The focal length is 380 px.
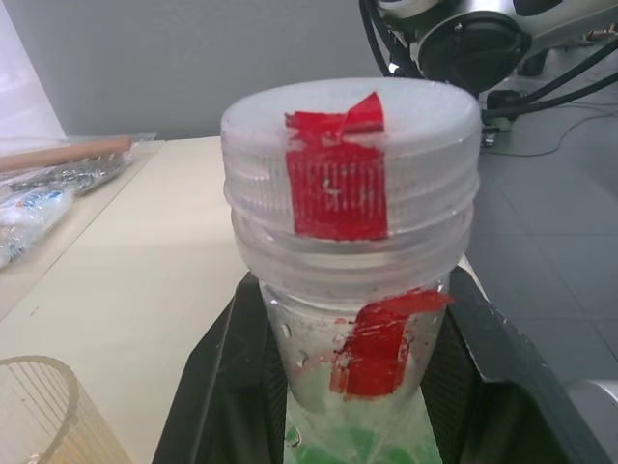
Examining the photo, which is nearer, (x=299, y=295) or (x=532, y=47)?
(x=299, y=295)

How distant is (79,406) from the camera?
0.444 feet

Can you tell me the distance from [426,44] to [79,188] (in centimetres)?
42.2

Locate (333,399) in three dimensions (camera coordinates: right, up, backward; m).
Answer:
(0.005, -0.029, -0.066)

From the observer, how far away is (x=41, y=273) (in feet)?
1.189

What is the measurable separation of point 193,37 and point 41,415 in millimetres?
601

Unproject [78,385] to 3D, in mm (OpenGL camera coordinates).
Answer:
(-84, -57, -138)

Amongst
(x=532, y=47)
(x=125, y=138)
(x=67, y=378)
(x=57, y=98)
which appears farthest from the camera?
(x=57, y=98)

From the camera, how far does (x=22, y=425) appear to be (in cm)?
15.4

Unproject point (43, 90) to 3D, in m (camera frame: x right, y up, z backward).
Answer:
(-0.516, 0.273, -0.740)

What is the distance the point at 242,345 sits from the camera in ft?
0.199

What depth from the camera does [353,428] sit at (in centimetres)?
7.0

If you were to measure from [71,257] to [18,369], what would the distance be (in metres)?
0.264

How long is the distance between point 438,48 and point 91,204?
0.425 meters

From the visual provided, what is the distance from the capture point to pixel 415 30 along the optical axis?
24.9 centimetres

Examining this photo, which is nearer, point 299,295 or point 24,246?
point 299,295

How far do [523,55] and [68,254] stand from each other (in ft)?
1.421

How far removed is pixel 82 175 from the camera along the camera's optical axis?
1.559ft

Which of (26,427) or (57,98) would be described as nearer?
(26,427)

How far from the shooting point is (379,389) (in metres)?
0.064

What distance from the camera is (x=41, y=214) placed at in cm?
38.1

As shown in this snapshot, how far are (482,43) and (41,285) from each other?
0.409 meters

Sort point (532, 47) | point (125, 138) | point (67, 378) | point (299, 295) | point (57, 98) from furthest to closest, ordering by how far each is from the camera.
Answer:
point (57, 98) → point (125, 138) → point (532, 47) → point (67, 378) → point (299, 295)
